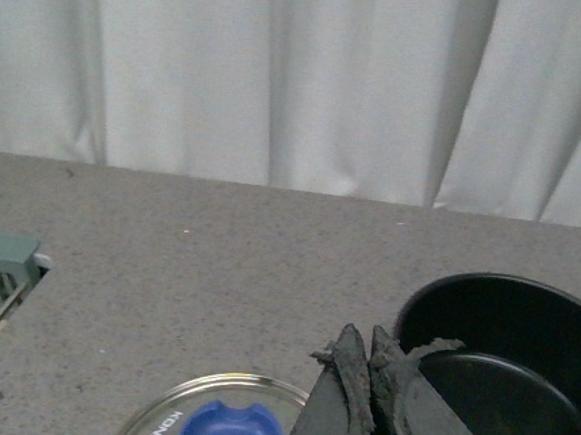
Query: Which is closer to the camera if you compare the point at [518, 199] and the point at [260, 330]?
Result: the point at [260, 330]
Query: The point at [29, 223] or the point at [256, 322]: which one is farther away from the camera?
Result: the point at [29, 223]
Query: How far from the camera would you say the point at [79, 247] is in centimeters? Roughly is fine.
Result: 54 cm
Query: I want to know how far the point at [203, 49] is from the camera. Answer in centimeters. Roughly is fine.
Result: 57 cm
